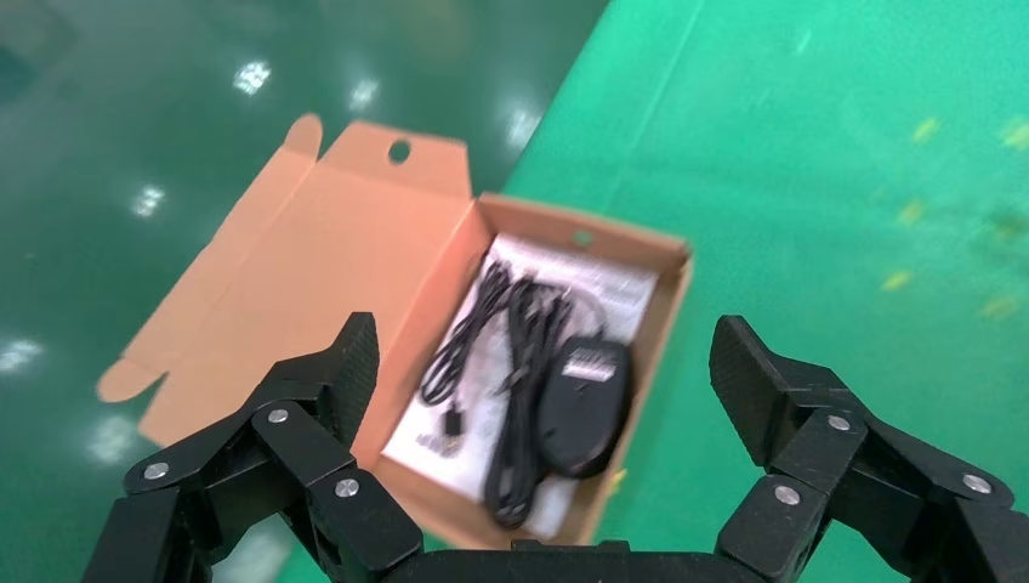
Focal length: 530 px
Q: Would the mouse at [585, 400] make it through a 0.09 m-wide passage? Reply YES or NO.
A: YES
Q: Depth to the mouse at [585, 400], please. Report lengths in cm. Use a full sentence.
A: In this image, the depth of the mouse at [585, 400] is roughly 35.9 cm.
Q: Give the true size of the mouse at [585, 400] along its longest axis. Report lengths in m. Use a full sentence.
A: Tip to tip, the mouse at [585, 400] measures about 0.100 m.
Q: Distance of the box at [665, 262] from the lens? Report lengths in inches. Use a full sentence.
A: From where the picture was taken, the box at [665, 262] is about 15.8 in away.
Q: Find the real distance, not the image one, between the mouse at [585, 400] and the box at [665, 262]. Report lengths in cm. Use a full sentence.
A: From the mouse at [585, 400] to the box at [665, 262] it is 12.5 cm.
